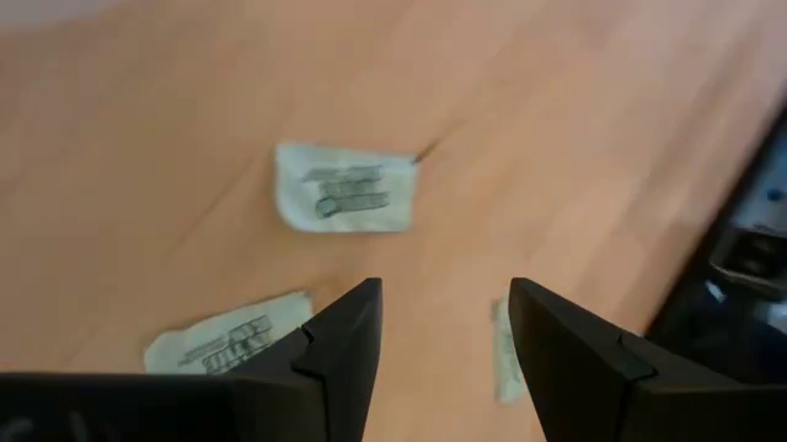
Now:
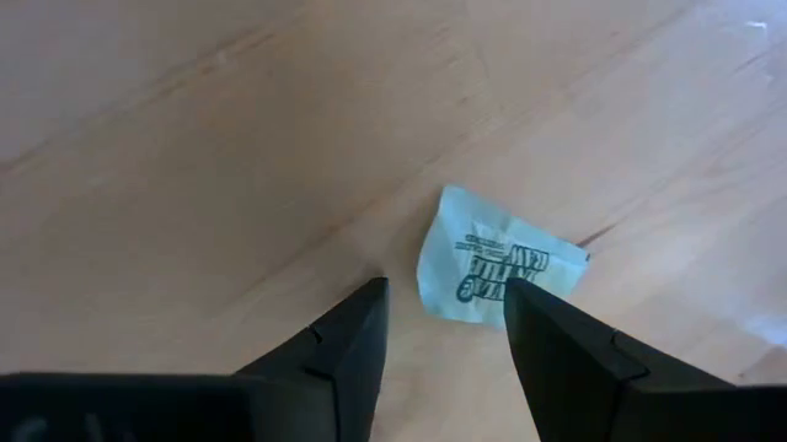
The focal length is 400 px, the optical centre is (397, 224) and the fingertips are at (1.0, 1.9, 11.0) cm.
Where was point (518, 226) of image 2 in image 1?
[348, 156]
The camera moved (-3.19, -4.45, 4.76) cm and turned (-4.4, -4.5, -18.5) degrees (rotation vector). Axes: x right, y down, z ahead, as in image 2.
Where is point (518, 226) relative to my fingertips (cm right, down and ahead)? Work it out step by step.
Same point in image 1: (348, 156)
Lens distortion: small
Corrected for the turn = (348, 156) rotated by (4.4, 4.5, 18.5) degrees = (408, 118)
Disparity in x = 408 - 518 = -110 px
Pixels from centre = 408 - 397 = 11 px
Depth = (focal length * move right - pixels from centre * move ahead) / disparity = (400 * (-3.19) - 11 * 4.76) / (-110) = (-1276 - 52.36) / (-110) = -1328.36 / (-110) = 12.1 cm
Right of the camera = (x - centre x) * depth / focal length = (518 - 397) * 12.1 / 400 = 3.7 cm
Down from the camera = (y - centre y) * depth / focal length = (226 - 224) * 12.1 / 400 = 0.1 cm
From the fingertips = (right, down, depth) - fingertips = (3.7, 0.1, 12.1) - (1.0, 1.9, 11.0) = (2.7, -1.8, 1.1) cm
Between the fingers? no
